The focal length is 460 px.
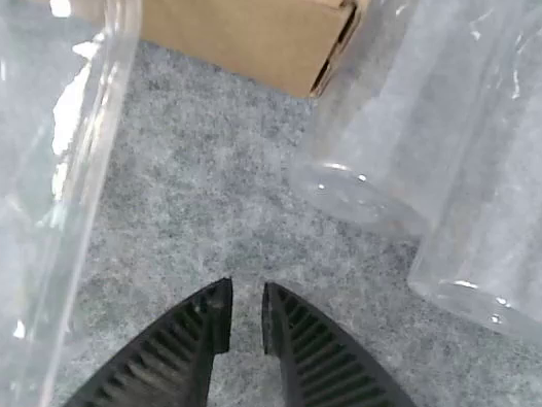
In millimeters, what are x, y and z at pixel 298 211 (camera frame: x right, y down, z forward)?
(9, 3, 144)

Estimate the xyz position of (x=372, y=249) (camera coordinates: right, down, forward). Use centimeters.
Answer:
(3.2, 1.5, 14.4)

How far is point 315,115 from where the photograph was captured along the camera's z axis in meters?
0.15

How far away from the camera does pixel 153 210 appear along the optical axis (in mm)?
142

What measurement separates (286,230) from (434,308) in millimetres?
52

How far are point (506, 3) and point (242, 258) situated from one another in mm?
121

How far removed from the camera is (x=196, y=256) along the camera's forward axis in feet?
0.46

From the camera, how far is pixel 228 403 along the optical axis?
13.5 cm

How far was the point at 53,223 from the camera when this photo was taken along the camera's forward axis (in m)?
0.14

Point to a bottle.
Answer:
[386, 128]

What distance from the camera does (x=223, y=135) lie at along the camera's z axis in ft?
0.48

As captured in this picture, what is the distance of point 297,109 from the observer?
0.15 m

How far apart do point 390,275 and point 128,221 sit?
0.270 ft

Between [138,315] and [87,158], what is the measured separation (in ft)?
0.16

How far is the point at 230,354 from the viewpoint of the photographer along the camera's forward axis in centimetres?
13.7
